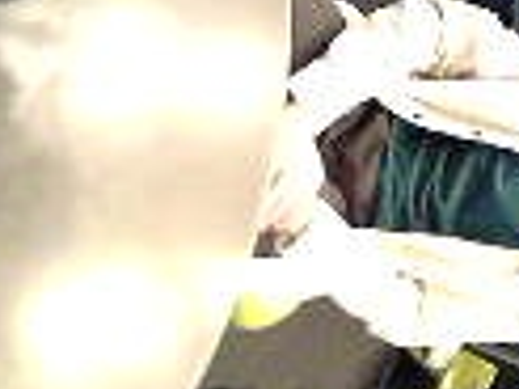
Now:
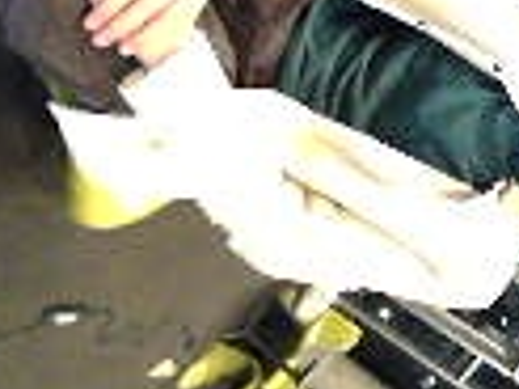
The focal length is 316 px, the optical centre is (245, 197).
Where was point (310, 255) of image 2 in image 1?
[428, 330]
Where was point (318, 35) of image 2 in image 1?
[399, 162]
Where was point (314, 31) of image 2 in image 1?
[395, 160]
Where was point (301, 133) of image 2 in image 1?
[405, 244]
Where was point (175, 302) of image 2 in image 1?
[308, 373]
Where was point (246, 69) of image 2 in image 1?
[354, 206]
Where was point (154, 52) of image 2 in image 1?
[297, 226]
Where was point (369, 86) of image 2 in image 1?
[446, 193]
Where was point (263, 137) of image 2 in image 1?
[379, 258]
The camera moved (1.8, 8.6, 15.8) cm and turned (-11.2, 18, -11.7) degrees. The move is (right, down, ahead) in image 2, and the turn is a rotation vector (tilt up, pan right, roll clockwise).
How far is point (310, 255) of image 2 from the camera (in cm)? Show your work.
In image 1: (428, 330)
Lens distortion: too large to triangulate
Depth ≈ 38.8 cm
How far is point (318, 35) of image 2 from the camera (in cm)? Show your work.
In image 1: (399, 162)
Lens distortion: too large to triangulate
Depth ≈ 37.8 cm
